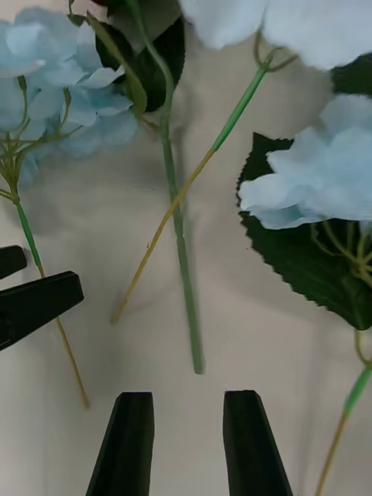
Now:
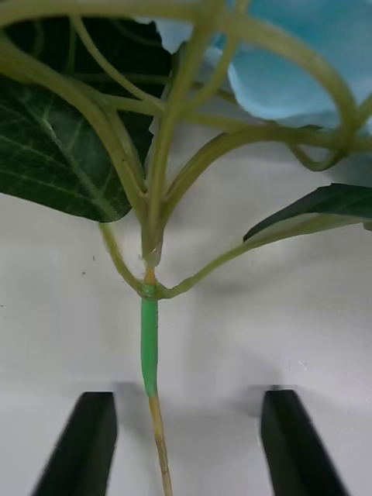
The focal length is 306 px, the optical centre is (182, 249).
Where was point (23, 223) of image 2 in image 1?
[288, 304]
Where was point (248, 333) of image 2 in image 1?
out of view
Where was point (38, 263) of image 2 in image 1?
[287, 325]
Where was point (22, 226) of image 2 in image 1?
[287, 306]
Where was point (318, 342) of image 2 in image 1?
out of view
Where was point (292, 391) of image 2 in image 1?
out of view
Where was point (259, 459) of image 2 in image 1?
out of view
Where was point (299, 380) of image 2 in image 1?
out of view
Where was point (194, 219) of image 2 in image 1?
out of view
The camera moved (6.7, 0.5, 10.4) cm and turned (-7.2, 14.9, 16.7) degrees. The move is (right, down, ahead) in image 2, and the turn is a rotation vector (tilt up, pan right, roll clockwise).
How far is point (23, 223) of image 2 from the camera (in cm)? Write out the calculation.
In image 1: (288, 304)
Lens distortion: small
With the camera's turn undone = (288, 304) rotated by (7.2, -14.9, -16.7) degrees = (210, 244)
Disparity in x = 210 - 23 = 187 px
Pixels from centre = 210 - 182 = 28 px
Depth = (focal length * move right - pixels from centre * move ahead) / disparity = (306 * 6.7 - 28 * 10.4) / 187 = (2050.2 - 291.2) / 187 = 1759 / 187 = 9.4 cm
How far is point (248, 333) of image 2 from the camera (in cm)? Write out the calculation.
In image 1: out of view, so can't triangulate
Depth ≈ 9.5 cm
